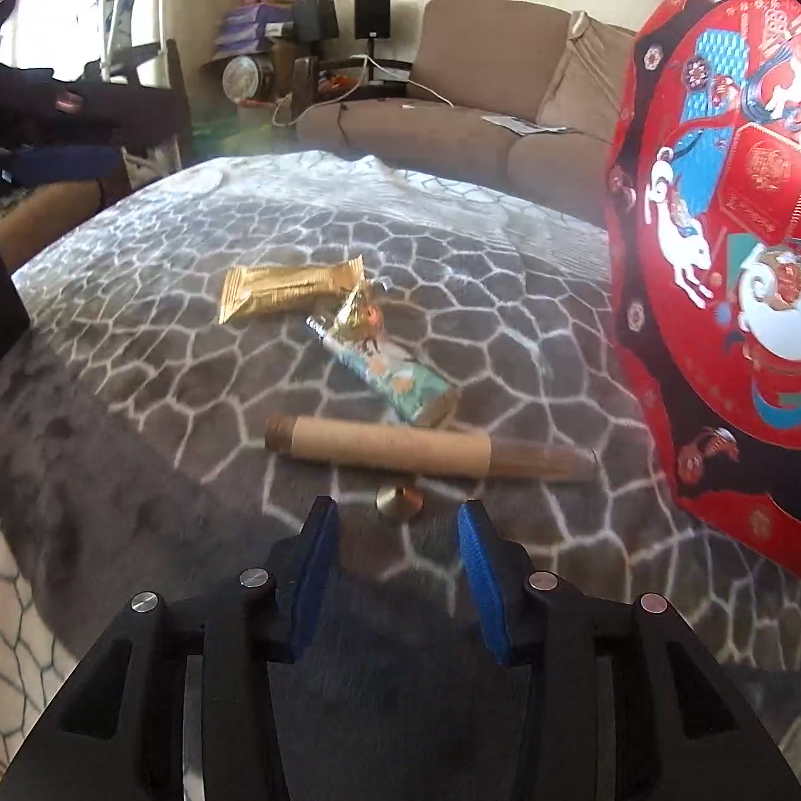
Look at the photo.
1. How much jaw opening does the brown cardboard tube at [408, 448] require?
Approximately 1.7 cm.
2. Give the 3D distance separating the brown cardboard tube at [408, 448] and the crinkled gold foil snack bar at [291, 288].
Approximately 11.1 cm.
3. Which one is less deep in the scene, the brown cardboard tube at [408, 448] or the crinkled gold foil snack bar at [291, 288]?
The brown cardboard tube.
